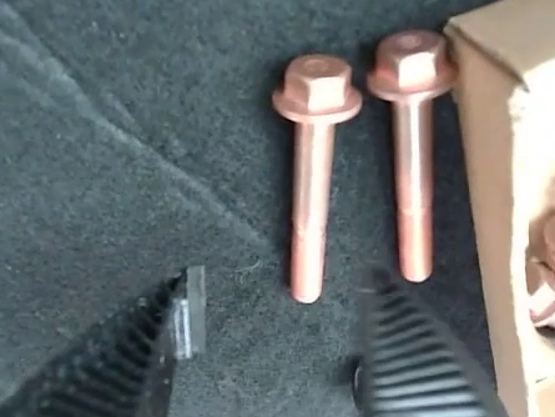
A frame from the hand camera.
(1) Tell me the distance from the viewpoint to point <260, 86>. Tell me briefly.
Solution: 15.0 centimetres.
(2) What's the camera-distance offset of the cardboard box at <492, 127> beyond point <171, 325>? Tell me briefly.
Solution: Approximately 2.4 centimetres.
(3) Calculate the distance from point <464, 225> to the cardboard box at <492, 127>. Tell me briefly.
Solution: Best guess: 4.8 centimetres.
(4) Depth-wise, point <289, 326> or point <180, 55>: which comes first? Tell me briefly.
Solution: Should be point <180, 55>.
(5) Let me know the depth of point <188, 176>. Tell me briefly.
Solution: It's roughly 16.0 centimetres from the lens.
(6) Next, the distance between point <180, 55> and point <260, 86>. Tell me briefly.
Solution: Estimated: 2.2 centimetres.
